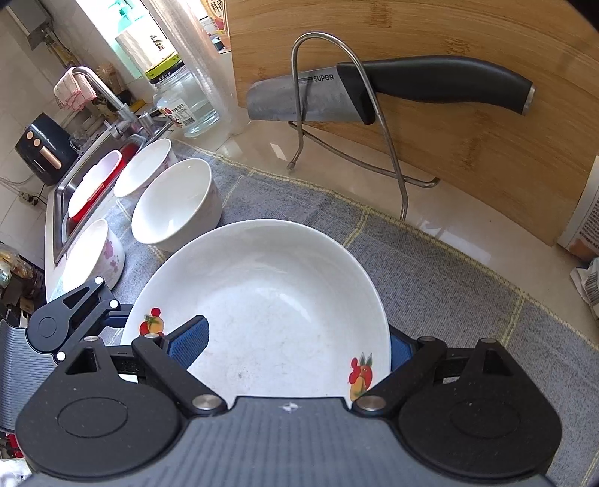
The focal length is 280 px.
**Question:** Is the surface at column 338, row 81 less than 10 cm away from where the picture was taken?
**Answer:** No.

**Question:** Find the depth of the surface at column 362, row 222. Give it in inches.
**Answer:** About 9.1 in.

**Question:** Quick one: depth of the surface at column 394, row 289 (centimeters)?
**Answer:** About 19.4 cm.

